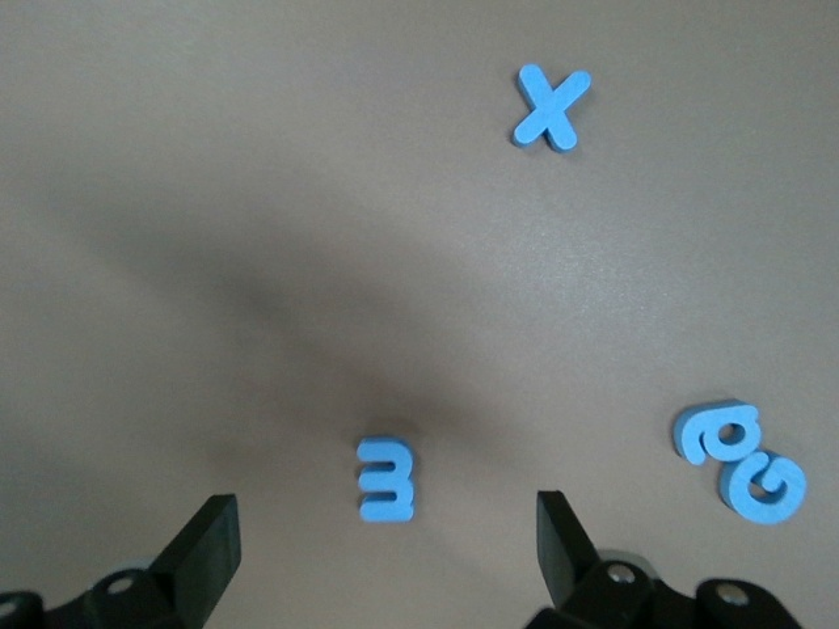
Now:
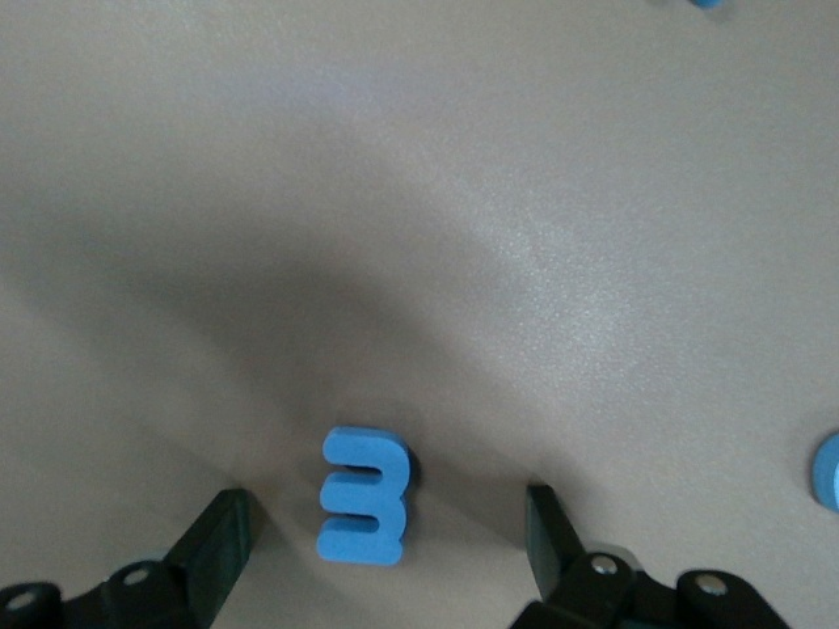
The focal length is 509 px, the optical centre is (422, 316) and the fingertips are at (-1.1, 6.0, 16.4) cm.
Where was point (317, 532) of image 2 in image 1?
[359, 504]
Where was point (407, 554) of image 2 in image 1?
[417, 513]
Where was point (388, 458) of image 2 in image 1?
[399, 455]
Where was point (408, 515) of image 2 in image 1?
[414, 488]
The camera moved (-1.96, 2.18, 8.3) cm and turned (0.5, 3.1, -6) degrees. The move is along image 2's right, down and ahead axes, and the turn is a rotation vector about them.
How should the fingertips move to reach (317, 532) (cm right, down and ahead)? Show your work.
Match in image 1: (359, 504)
Lens distortion: small
With the camera's turn undone = (359, 504) rotated by (-0.5, -3.1, 6) degrees = (311, 502)
Parallax in y = 502 - 532 = -30 px
Pixels from centre = 502 - 316 = 186 px
Depth = (focal length * move down - pixels from centre * move ahead) / parallax = (509 * 2.18 - 186 * 8.3) / (-30) = (1109.62 - 1543.8) / (-30) = -434.18 / (-30) = 14.5 cm
Right of the camera = (x - centre x) * depth / focal length = (317 - 422) * 14.5 / 509 = -3.0 cm
Down from the camera = (y - centre y) * depth / focal length = (532 - 316) * 14.5 / 509 = 6.2 cm
From the fingertips = (right, down, depth) - fingertips = (-3.0, 6.2, 14.5) - (-1.1, 6.0, 16.4) = (-1.9, 0.2, -1.9) cm
Between the fingers? yes
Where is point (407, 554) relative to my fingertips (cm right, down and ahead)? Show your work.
Match in image 1: (417, 513)
Lens distortion: small
With the camera's turn undone = (417, 513) rotated by (-0.5, -3.1, 6) degrees = (368, 516)
Parallax in x = 368 - 407 = -39 px
Pixels from centre = 368 - 422 = -54 px
Depth = (focal length * move right - pixels from centre * move ahead) / parallax = (509 * (-1.96) - (-54) * 8.3) / (-39) = (-997.64 - (-448.2)) / (-39) = -549.44 / (-39) = 14.1 cm
Right of the camera = (x - centre x) * depth / focal length = (407 - 422) * 14.1 / 509 = -0.4 cm
Down from the camera = (y - centre y) * depth / focal length = (554 - 316) * 14.1 / 509 = 6.6 cm
From the fingertips = (right, down, depth) - fingertips = (-0.4, 6.6, 14.1) - (-1.1, 6.0, 16.4) = (0.7, 0.6, -2.3) cm
Between the fingers? yes
